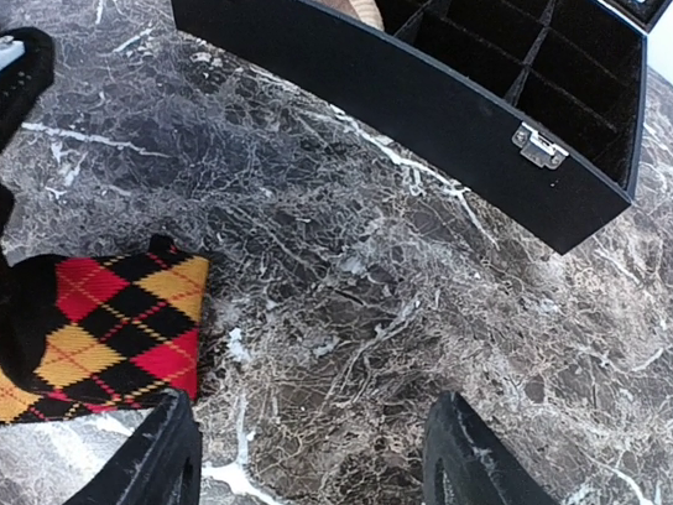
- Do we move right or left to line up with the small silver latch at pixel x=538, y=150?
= right
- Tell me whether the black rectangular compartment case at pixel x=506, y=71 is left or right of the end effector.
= right
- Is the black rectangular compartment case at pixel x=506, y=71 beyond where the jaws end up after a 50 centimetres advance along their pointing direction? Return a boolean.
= false
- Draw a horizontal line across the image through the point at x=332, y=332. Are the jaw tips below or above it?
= below
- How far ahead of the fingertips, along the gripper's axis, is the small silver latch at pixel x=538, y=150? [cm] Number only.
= 15.0
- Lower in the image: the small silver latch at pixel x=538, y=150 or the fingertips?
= the fingertips
